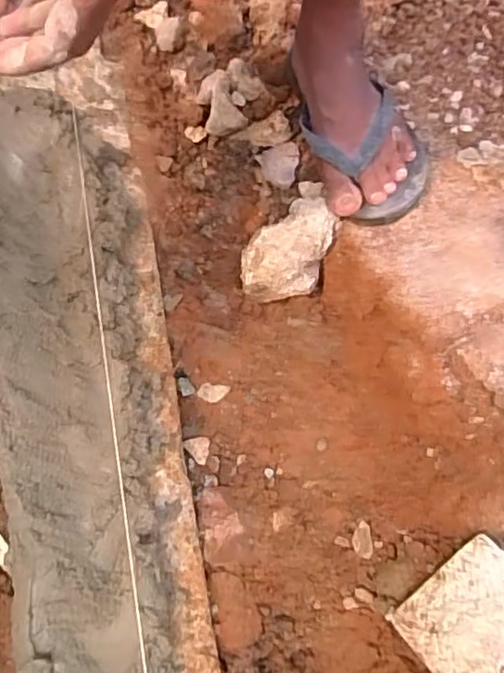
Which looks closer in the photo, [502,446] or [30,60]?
[30,60]

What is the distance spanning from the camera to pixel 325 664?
1.903 feet

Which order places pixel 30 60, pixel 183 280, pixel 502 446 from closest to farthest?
pixel 30 60 → pixel 502 446 → pixel 183 280

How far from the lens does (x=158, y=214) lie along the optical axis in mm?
700

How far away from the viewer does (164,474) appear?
0.60 metres

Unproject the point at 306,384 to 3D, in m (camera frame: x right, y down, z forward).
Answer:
(0.057, 0.050, 0.658)

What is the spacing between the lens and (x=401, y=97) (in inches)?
27.36

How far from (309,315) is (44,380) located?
0.29m

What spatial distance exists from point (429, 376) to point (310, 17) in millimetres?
365

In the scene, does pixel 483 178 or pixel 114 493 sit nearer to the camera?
pixel 114 493

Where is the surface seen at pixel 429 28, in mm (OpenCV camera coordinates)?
(213, -373, 733)

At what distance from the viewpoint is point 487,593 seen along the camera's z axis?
0.50 m

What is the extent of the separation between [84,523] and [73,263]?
0.26m

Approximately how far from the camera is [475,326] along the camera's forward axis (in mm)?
548

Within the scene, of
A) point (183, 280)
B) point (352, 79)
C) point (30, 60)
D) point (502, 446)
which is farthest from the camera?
point (183, 280)

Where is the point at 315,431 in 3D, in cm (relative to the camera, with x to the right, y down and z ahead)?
(6.4, 9.8, 64.2)

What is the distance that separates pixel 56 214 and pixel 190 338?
0.657ft

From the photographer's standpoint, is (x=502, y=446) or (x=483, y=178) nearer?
(x=502, y=446)

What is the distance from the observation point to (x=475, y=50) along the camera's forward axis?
719mm

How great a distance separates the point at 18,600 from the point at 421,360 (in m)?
0.41

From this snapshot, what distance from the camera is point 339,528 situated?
0.60m

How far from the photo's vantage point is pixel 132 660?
1.732 feet

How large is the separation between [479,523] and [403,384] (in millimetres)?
130
